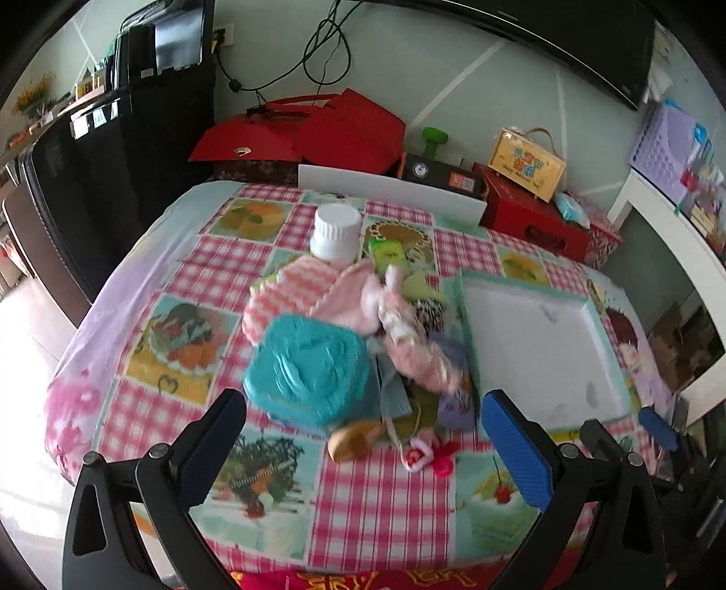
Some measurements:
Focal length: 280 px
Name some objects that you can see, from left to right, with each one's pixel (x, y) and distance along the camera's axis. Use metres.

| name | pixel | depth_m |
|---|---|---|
| teal plastic box | [306, 373] | 0.189 |
| white plastic bottle | [335, 239] | 0.292 |
| pink striped cloth | [348, 298] | 0.313 |
| pink plush toy | [405, 341] | 0.221 |
| green dumbbell | [434, 137] | 0.648 |
| white tray | [463, 209] | 0.545 |
| red box | [512, 210] | 0.564 |
| yellow box with handle | [539, 170] | 0.562 |
| white tray | [550, 350] | 0.342 |

